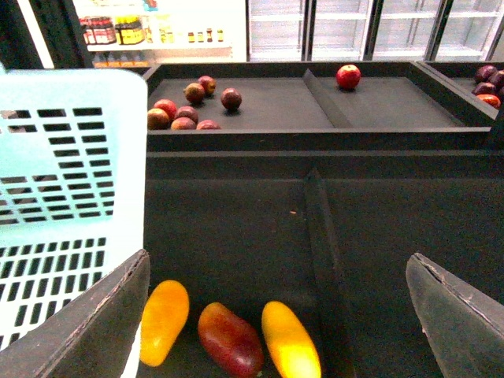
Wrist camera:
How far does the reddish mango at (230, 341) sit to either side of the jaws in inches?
left 1.5

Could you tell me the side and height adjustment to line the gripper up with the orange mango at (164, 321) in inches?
left 5.1, down 11.8

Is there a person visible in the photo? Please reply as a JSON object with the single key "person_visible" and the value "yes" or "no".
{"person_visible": "no"}

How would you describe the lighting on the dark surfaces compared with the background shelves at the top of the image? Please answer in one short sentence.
The dark surfaces appear dim, while the background shelves at the top are brighter.

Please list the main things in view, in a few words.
Slotted basket, fruit, dark display bins, shelves, gripper fingers

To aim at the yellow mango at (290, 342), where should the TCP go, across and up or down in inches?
right 1.7, down 12.4

